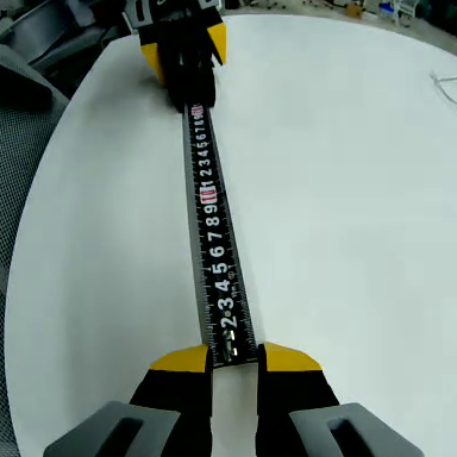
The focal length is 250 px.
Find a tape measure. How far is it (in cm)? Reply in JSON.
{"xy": [221, 292], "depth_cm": 12.8}
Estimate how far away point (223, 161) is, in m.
0.18
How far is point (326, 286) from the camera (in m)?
0.14
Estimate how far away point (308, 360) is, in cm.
8.3
